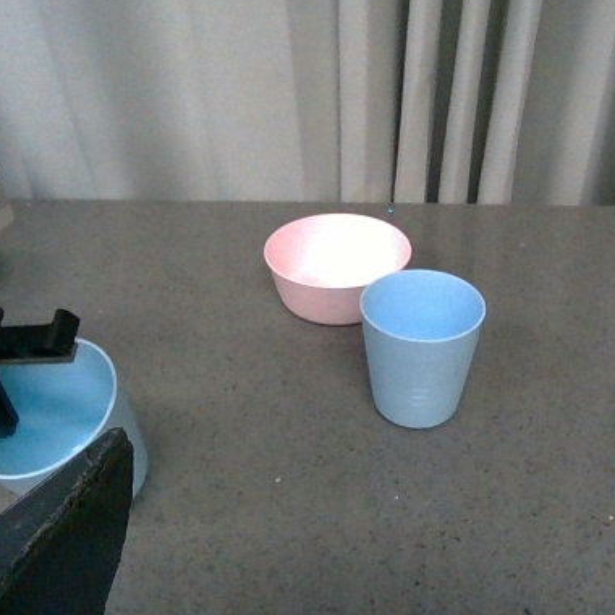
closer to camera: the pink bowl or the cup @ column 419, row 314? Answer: cup
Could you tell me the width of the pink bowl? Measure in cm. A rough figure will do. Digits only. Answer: 11
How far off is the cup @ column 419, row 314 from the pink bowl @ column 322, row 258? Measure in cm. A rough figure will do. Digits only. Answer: 16
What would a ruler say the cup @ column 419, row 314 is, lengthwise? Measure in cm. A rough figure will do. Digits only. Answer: 10
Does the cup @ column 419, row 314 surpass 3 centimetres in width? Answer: Yep
